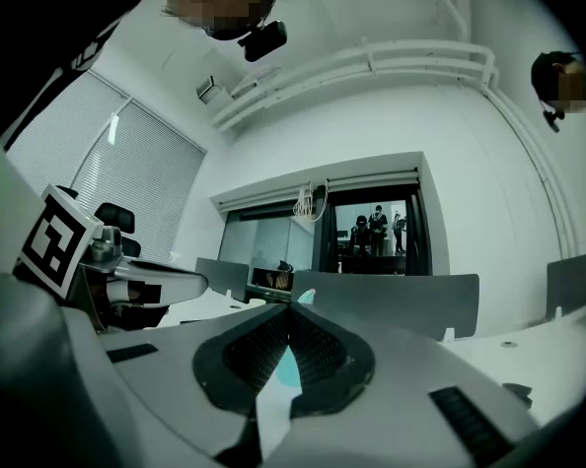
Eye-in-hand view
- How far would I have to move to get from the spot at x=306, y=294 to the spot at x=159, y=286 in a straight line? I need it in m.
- approx. 0.28 m
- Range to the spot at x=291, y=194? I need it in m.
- approx. 1.29 m
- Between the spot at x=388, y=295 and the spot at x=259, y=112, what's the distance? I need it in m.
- approx. 2.54 m
